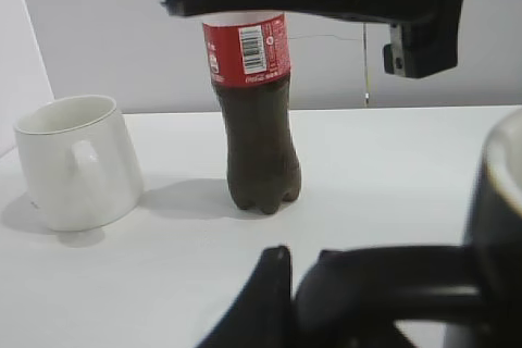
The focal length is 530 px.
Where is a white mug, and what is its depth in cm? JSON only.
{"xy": [78, 163], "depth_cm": 41.6}
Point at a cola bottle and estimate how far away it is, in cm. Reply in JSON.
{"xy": [258, 119], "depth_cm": 40.2}
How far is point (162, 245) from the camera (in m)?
0.409
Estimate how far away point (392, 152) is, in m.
0.513
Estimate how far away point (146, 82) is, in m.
0.661
